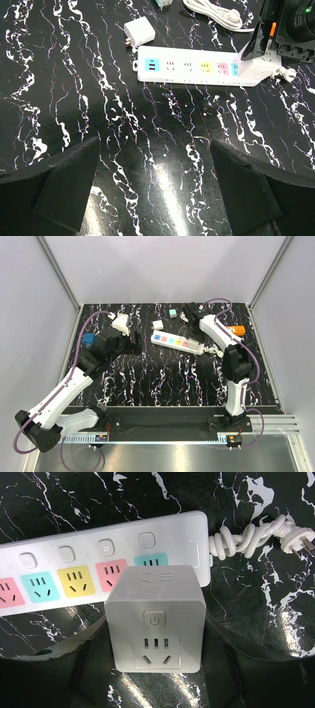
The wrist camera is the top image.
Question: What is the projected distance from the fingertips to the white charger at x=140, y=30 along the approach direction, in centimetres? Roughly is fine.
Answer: 37 cm

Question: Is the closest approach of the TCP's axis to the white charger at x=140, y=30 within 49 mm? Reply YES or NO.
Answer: NO

